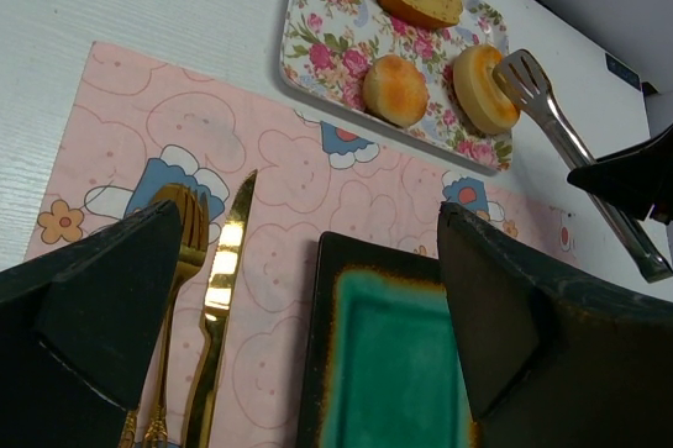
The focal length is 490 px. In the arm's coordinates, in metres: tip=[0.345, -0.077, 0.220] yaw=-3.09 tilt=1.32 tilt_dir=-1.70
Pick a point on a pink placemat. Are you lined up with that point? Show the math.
Pink placemat: pixel (151, 125)
Where the gripper would land if it went straight down: (132, 280)
Error right in the image ~ -0.004 m
Error up in the image ~ 0.106 m
Image right, in the arm's axes = (cos(yaw), sin(yaw)) = (cos(-3.09), sin(-3.09)) = (-0.999, -0.052)
Image up, in the arm's axes = (-sin(yaw), cos(yaw)) = (0.052, -0.999)
Move = error right * image right + error up * image up = -0.004 * (-0.999, -0.052) + 0.106 * (0.052, -0.999) = (0.010, -0.106) m
Goal = tip + move = (0.345, -0.077) + (0.010, -0.106) = (0.355, -0.183) m
Length of the move = sqrt(0.010**2 + (-0.106)**2) = 0.106 m
Lined up (within 0.02 m)? 0.106 >= 0.02, so no
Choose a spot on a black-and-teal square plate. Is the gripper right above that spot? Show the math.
Black-and-teal square plate: pixel (384, 386)
Where the gripper would land if it went straight down: (132, 280)
Error right in the image ~ 0.200 m
Error up in the image ~ -0.066 m
Image right, in the arm's axes = (cos(yaw), sin(yaw)) = (cos(-3.09), sin(-3.09)) = (-0.999, -0.052)
Image up, in the arm's axes = (-sin(yaw), cos(yaw)) = (0.052, -0.999)
Move = error right * image right + error up * image up = 0.200 * (-0.999, -0.052) + (-0.066) * (0.052, -0.999) = (-0.203, 0.056) m
Goal = tip + move = (0.345, -0.077) + (-0.203, 0.056) = (0.142, -0.021) m
Length of the move = sqrt((-0.203)**2 + 0.056**2) = 0.211 m
Lined up (within 0.02 m)? 0.211 >= 0.02, so no
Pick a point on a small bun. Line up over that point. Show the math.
Small bun: pixel (395, 90)
Where the gripper would land if it went straight down: (132, 280)
Error right in the image ~ 0.189 m
Error up in the image ~ 0.175 m
Image right, in the arm's axes = (cos(yaw), sin(yaw)) = (cos(-3.09), sin(-3.09)) = (-0.999, -0.052)
Image up, in the arm's axes = (-sin(yaw), cos(yaw)) = (0.052, -0.999)
Move = error right * image right + error up * image up = 0.189 * (-0.999, -0.052) + 0.175 * (0.052, -0.999) = (-0.180, -0.185) m
Goal = tip + move = (0.345, -0.077) + (-0.180, -0.185) = (0.165, -0.262) m
Length of the move = sqrt((-0.180)**2 + (-0.185)**2) = 0.258 m
Already lined up (within 0.02 m)? 0.258 >= 0.02, so no
